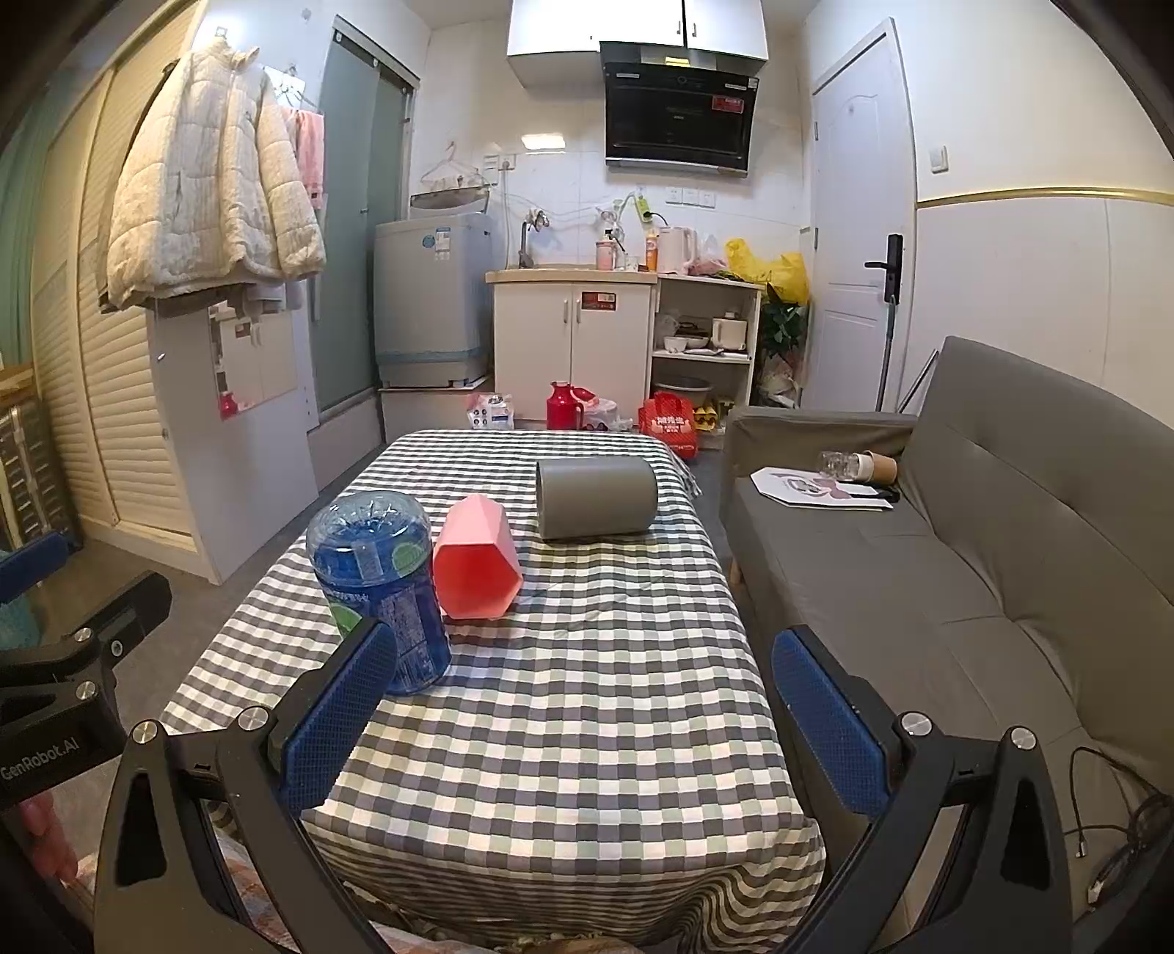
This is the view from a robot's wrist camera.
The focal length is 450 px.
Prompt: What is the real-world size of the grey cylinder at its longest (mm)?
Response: 103 mm

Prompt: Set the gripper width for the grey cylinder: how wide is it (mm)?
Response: 67 mm

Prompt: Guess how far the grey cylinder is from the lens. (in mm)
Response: 373 mm

